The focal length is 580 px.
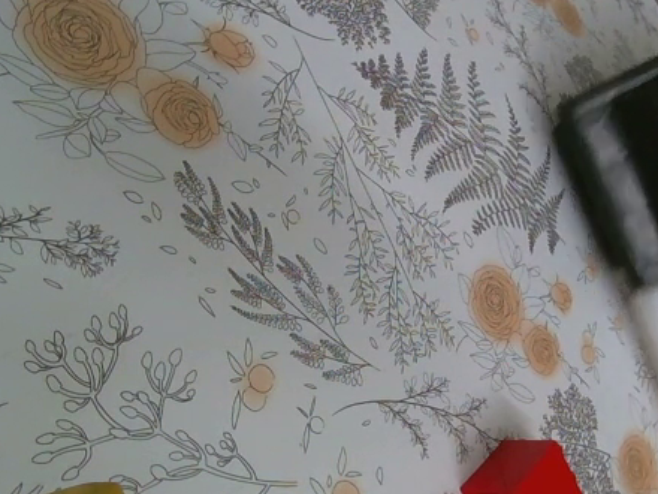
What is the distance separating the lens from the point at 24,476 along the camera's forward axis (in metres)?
0.172

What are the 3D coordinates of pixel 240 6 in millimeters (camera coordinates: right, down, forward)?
(-37, -101, 259)

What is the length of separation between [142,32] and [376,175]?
0.112 m

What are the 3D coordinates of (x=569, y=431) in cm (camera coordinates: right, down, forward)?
(13.2, 10.1, 30.2)

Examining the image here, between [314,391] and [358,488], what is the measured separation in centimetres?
4.3

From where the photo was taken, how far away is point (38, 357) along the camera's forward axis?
182 millimetres

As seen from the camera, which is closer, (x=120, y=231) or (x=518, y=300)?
(x=120, y=231)

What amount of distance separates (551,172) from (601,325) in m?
0.100

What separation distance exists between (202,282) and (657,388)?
1.012 feet

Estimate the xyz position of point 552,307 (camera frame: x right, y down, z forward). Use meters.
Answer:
(0.128, 0.034, 0.321)

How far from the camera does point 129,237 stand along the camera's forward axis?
0.207 metres

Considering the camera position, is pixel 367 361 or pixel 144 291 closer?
pixel 144 291

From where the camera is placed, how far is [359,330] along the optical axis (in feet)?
0.811

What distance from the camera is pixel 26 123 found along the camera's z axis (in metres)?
0.200

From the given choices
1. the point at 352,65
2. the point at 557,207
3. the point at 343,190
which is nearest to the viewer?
the point at 343,190

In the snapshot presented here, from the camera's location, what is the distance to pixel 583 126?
1.058 feet

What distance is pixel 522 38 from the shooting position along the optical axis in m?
0.373

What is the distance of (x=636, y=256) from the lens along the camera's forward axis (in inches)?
12.89

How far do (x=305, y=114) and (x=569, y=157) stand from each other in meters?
0.193

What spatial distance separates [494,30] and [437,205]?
0.137m

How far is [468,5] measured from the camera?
349 millimetres

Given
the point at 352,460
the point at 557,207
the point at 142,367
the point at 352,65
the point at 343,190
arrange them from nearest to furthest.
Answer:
the point at 142,367 < the point at 352,460 < the point at 343,190 < the point at 352,65 < the point at 557,207

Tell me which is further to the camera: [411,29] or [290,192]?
[411,29]
